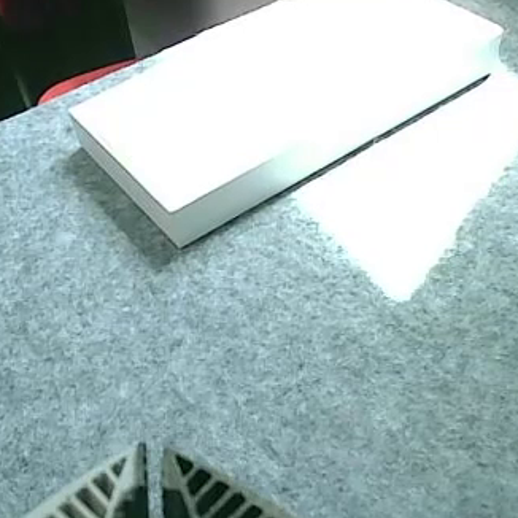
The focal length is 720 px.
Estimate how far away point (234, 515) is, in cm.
11.1
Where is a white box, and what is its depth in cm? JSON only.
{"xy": [248, 107], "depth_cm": 33.4}
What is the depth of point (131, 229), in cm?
32.8
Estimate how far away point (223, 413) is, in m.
0.260
